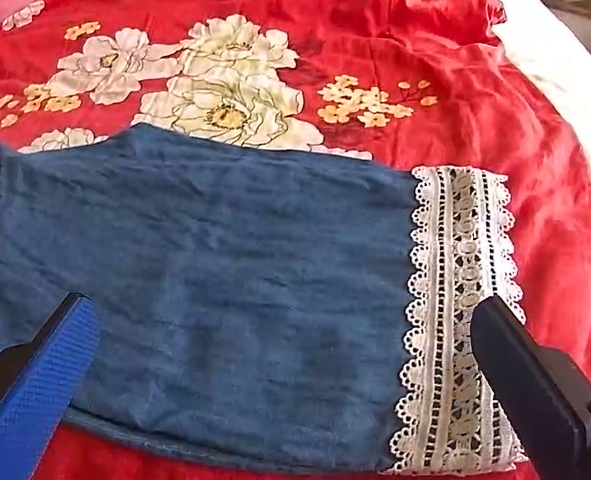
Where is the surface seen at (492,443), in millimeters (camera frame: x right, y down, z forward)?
(89, 96, 185)

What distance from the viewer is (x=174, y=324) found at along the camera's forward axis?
250mm

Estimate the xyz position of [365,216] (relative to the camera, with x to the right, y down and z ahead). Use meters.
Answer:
(0.046, -0.015, 0.300)

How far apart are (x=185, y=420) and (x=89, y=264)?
0.394 feet

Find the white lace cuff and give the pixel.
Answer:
(462, 317)

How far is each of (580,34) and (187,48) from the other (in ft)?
4.86

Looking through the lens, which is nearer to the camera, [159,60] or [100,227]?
[100,227]

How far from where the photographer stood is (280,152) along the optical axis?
1.123ft

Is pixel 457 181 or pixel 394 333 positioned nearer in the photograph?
pixel 394 333

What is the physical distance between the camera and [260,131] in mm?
391

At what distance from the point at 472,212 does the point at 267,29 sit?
14.98 inches

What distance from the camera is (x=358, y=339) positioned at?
243mm

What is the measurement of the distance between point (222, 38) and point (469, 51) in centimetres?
30.5

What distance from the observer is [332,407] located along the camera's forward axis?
0.22 metres

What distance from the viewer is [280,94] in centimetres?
43.2

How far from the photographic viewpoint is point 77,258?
276 mm

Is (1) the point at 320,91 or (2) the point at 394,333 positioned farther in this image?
(1) the point at 320,91

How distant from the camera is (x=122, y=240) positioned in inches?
11.27
